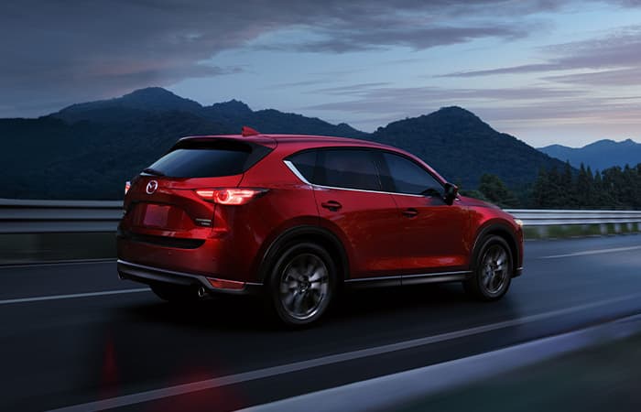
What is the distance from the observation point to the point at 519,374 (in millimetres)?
2293

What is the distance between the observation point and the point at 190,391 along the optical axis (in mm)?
4480

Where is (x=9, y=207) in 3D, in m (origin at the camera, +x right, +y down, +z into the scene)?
(-4.38, 0.02, 10.84)

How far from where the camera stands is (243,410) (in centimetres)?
193

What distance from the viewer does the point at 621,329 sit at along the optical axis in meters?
2.95

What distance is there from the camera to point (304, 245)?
21.1 feet

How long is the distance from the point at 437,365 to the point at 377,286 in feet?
15.6

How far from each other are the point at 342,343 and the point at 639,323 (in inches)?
124

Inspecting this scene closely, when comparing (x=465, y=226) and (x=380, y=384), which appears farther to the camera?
(x=465, y=226)

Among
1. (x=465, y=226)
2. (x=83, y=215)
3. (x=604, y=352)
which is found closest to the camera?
(x=604, y=352)

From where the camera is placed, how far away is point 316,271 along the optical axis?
21.6ft

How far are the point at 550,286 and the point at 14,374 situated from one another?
7.04 metres

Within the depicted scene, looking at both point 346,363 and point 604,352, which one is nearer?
point 604,352

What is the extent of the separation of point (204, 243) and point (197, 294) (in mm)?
460

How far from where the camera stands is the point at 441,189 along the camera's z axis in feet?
26.0

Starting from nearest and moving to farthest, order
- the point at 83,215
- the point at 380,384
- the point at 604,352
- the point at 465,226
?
the point at 380,384
the point at 604,352
the point at 465,226
the point at 83,215

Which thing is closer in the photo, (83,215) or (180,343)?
(180,343)

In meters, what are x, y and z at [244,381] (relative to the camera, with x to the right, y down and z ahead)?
(-0.48, 1.09, 4.80)

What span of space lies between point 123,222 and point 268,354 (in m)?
2.15

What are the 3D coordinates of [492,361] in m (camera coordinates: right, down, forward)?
(0.52, 0.47, 2.33)

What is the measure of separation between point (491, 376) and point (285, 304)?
4.23m

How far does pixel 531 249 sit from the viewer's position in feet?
52.1

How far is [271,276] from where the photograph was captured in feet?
20.3
